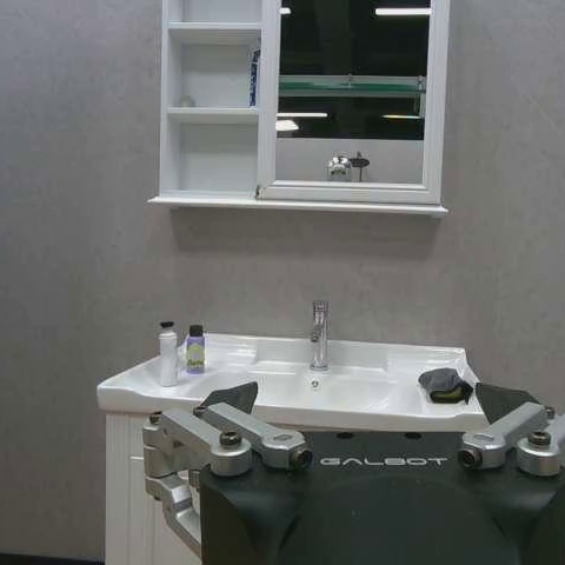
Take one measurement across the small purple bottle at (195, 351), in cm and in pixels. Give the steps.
Actual span ~ 12.4 cm
Opposite edges: (195, 325), (195, 373)
Span in the image = 373 - 325 = 48 px
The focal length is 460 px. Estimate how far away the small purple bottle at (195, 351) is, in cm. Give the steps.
Distance = focal length * actual span / span in the image = 460 * 12.4 / 48 = 118.8 cm
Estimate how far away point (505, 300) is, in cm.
129.0
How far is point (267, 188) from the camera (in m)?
1.208
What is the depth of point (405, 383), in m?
1.194
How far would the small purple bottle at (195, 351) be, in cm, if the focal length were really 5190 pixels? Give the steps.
Distance = focal length * actual span / span in the image = 5190 * 12.4 / 48 = 1340.8 cm
